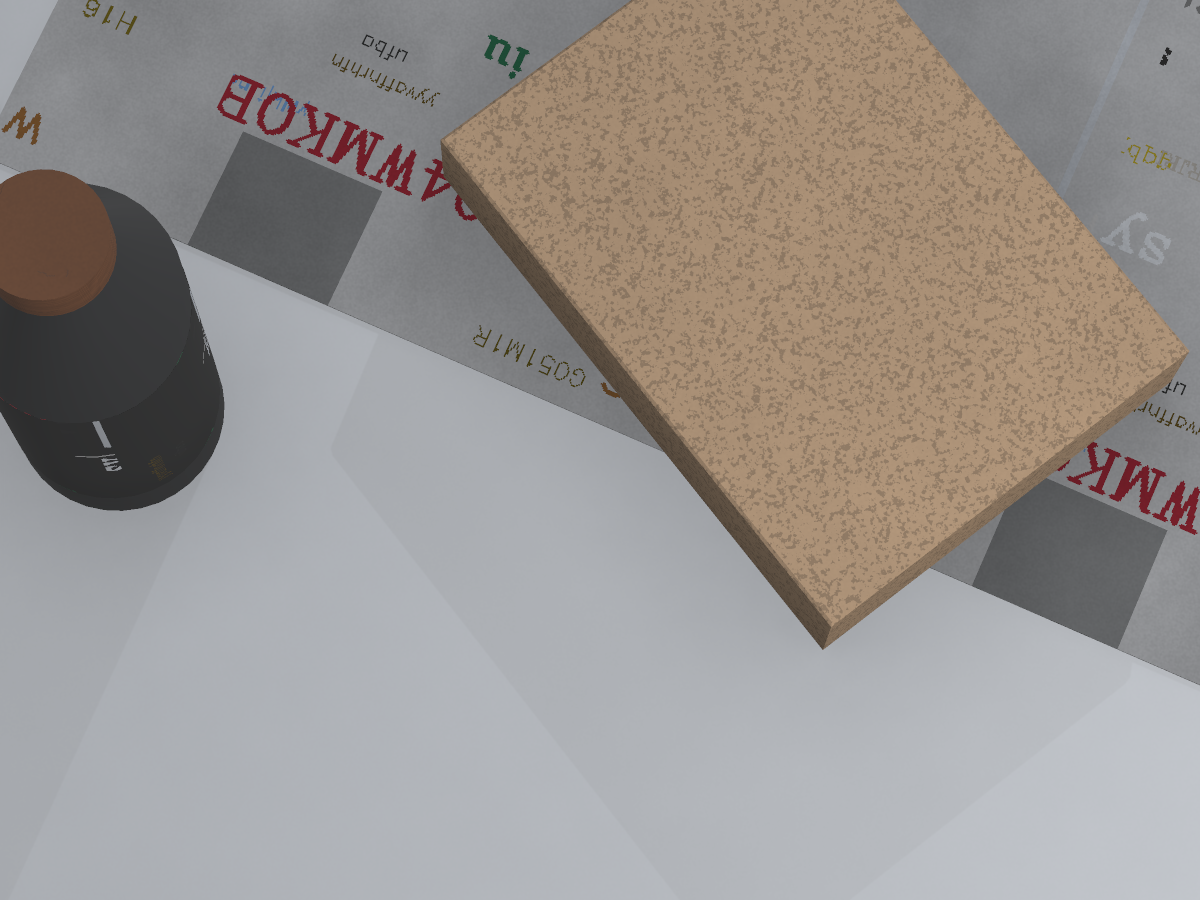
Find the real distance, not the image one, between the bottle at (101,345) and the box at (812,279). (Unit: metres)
0.196 m
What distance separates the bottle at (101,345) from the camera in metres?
0.880 m
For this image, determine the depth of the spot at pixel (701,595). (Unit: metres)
0.996 m
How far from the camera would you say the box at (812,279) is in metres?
0.981 m
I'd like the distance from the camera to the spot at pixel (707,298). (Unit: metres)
0.980 m
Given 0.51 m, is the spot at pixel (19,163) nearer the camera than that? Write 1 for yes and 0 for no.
0
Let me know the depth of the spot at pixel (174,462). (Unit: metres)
0.974 m
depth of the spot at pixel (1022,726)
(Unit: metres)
0.989 m
